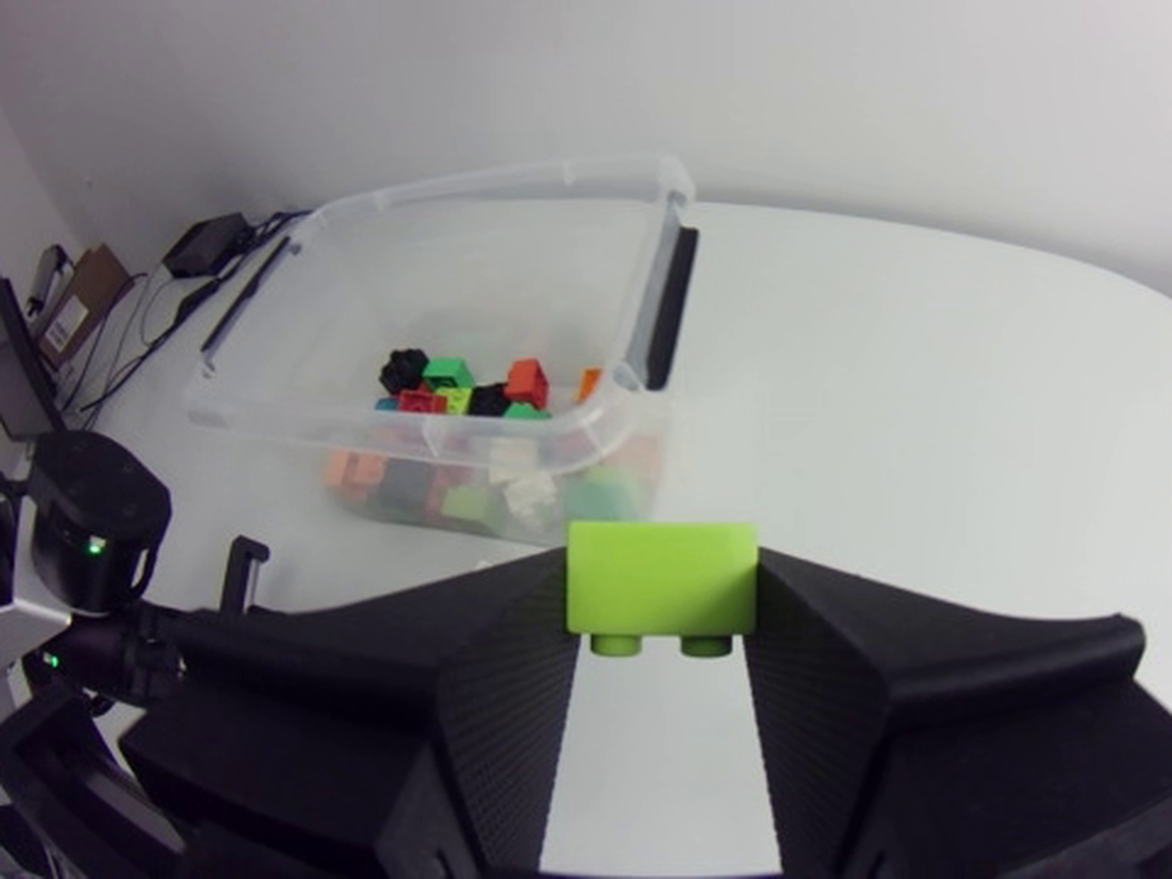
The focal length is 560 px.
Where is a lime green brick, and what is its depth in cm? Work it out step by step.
Location: (660, 567)
Edge pixels: (659, 635), (662, 522)
Apparent size = √((662 - 659)² + (635 - 522)²) = 113 px
Real size ≈ 1.9 cm
Depth = focal length · real size / apparent size = 560 · 1.9 / 113 = 9.4 cm
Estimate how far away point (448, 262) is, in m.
0.349
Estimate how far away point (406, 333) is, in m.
0.407
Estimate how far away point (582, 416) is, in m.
0.178
